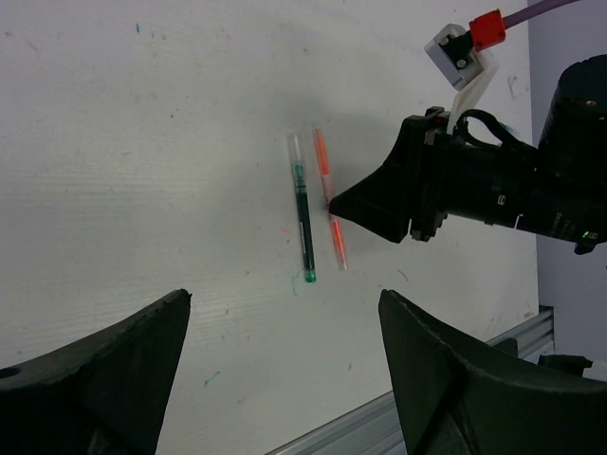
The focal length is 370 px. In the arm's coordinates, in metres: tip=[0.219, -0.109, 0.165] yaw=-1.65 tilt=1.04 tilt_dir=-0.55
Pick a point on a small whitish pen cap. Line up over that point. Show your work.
Small whitish pen cap: pixel (294, 137)
Going straight down, the gripper lands at: (163, 268)
Offset right in the image ≈ 0.119 m
Offset up in the image ≈ 0.120 m
Image right, in the arm's axes = (cos(yaw), sin(yaw)) = (cos(-1.65), sin(-1.65)) = (-0.079, -0.997)
Image up, in the arm's axes = (-sin(yaw), cos(yaw)) = (0.997, -0.079)
Move = offset right × image right + offset up × image up = 0.119 × (-0.079, -0.997) + 0.120 × (0.997, -0.079) = (0.110, -0.128) m
New position = tip + move = (0.219, -0.109) + (0.110, -0.128) = (0.329, -0.237) m
Distance to move = √(0.110² + (-0.128)²) = 0.169 m
Lined up before moving (within 0.02 m)? 0.169 ≥ 0.02, so no
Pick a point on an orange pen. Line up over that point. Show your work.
Orange pen: pixel (319, 139)
Going straight down, the gripper lands at: (163, 268)
Offset right in the image ≈ 0.149 m
Offset up in the image ≈ 0.123 m
Image right, in the arm's axes = (cos(yaw), sin(yaw)) = (cos(-1.65), sin(-1.65)) = (-0.079, -0.997)
Image up, in the arm's axes = (-sin(yaw), cos(yaw)) = (0.997, -0.079)
Move = offset right × image right + offset up × image up = 0.149 × (-0.079, -0.997) + 0.123 × (0.997, -0.079) = (0.111, -0.158) m
New position = tip + move = (0.219, -0.109) + (0.111, -0.158) = (0.330, -0.267) m
Distance to move = √(0.111² + (-0.158)²) = 0.193 m
Lined up before moving (within 0.02 m)? 0.193 ≥ 0.02, so no
